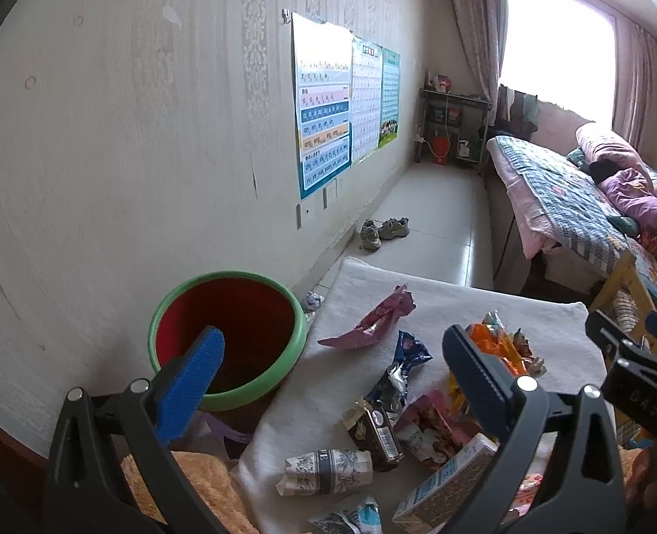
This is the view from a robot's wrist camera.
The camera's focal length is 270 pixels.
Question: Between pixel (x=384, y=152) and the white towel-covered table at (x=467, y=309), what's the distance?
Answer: Roughly 132.0 cm.

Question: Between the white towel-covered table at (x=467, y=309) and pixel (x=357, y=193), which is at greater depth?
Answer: Pixel (x=357, y=193), I'd say.

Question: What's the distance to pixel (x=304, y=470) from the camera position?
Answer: 20.2 cm from the camera.

